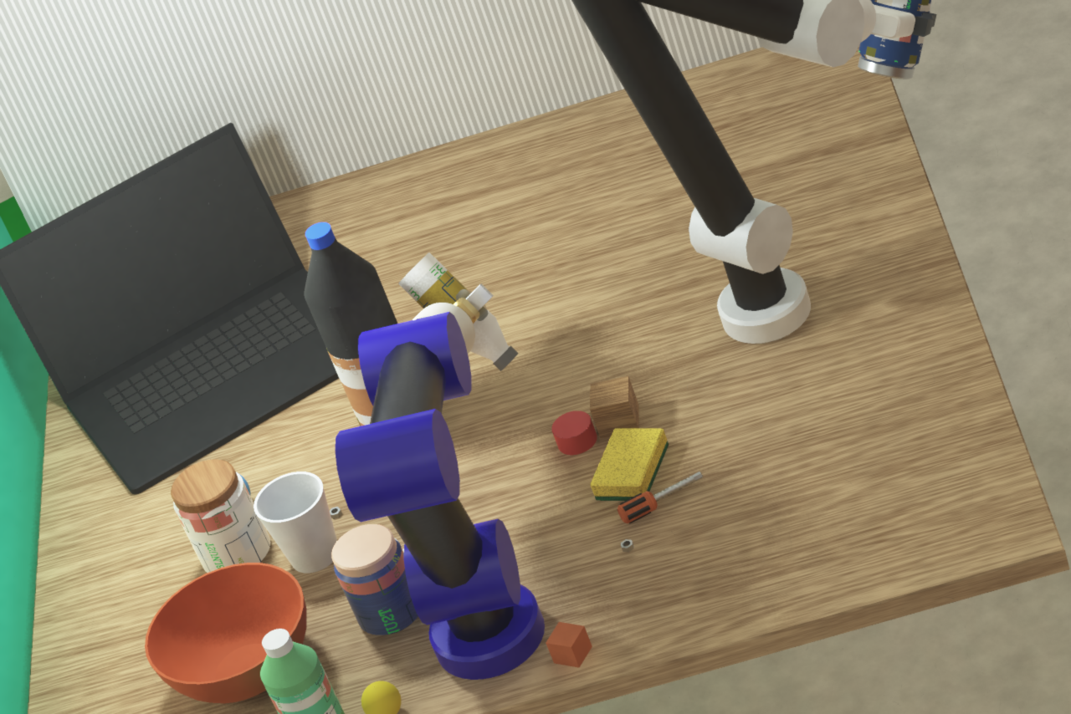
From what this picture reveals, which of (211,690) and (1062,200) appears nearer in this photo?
(211,690)

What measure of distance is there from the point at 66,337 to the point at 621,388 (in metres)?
0.77

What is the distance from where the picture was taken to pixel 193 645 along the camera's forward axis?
328.6 cm

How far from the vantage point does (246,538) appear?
3368mm

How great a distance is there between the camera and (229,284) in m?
3.79

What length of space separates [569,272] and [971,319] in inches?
21.57

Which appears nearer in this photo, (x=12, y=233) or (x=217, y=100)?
(x=217, y=100)

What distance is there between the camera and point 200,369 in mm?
3709

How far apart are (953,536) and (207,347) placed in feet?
3.58

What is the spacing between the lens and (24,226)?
5220mm

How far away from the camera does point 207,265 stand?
3.77 metres

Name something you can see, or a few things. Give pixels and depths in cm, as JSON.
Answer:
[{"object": "laptop", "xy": [170, 310], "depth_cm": 376.3}, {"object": "cup", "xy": [299, 520], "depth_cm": 329.9}]

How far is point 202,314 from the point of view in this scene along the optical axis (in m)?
3.78

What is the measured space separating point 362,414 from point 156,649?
1.290 feet

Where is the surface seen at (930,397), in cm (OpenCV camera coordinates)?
(44.2, 4.5, 328.5)

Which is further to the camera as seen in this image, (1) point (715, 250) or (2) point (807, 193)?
(2) point (807, 193)

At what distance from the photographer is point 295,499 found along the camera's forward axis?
132.84 inches

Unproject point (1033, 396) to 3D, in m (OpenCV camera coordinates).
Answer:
(0.750, 0.060, 4.415)
